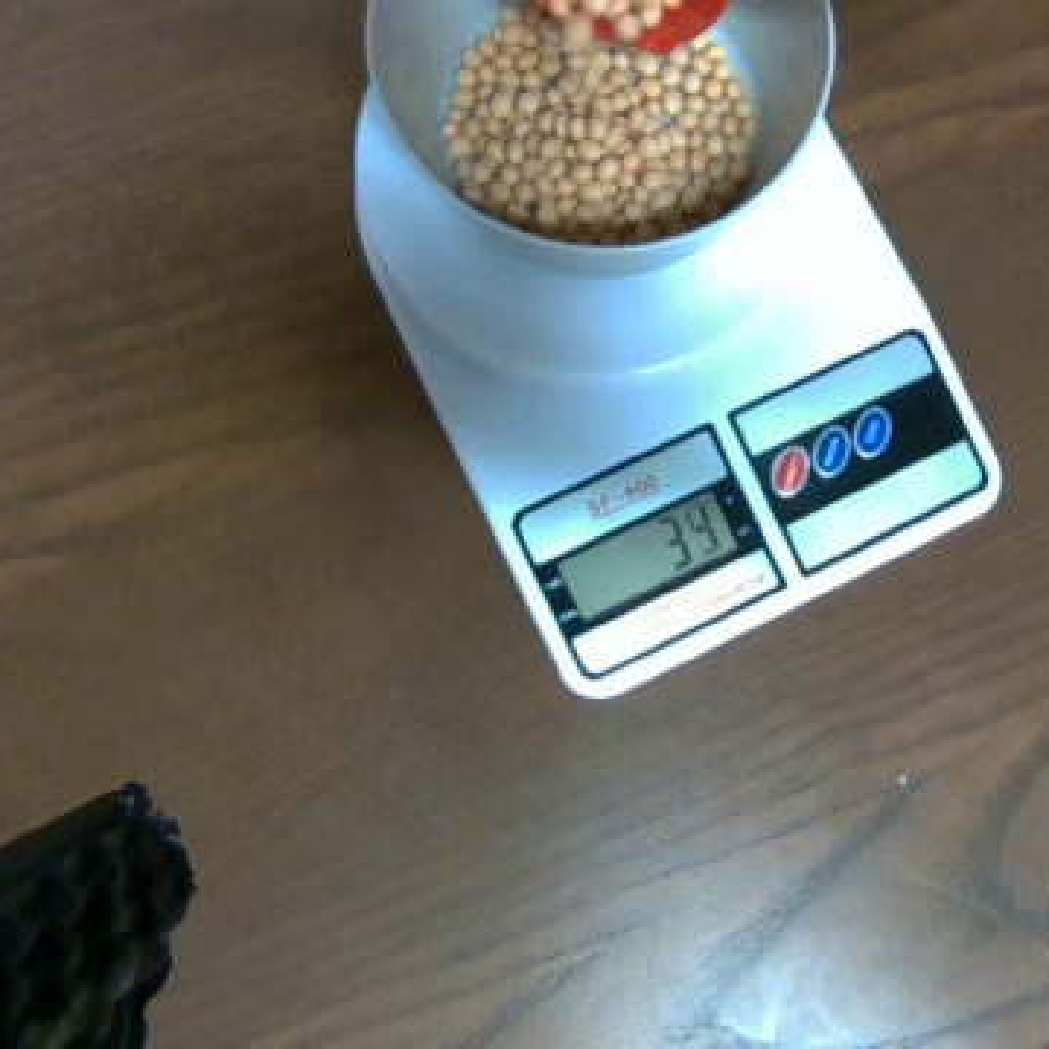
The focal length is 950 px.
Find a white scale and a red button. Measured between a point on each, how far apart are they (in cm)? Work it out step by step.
White scale: at (712, 421), depth: about 29.0 cm
Red button: at (794, 464), depth: about 29.2 cm
Offset in the image plane: about 2.9 cm
Depth offset = 29.2 - 29.0 = 0.2 cm
Distance = sqrt(offset in the image plane^2 + depth offset^2) = sqrt(2.9^2 + 0.2^2) = 2.9 cm
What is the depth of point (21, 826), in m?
0.285
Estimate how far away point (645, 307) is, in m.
0.273
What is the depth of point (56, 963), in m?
0.080
